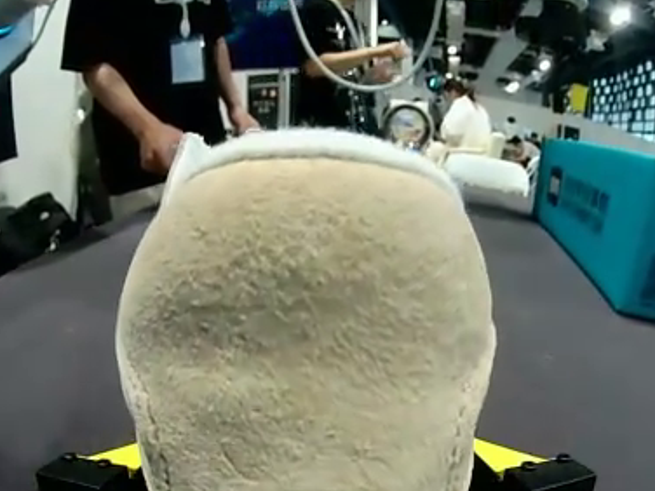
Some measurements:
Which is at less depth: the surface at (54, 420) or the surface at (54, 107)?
The surface at (54, 420).
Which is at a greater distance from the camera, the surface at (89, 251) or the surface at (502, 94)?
The surface at (502, 94).
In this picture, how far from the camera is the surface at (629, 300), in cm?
24.0 cm.
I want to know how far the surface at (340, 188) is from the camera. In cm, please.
5.5 cm.
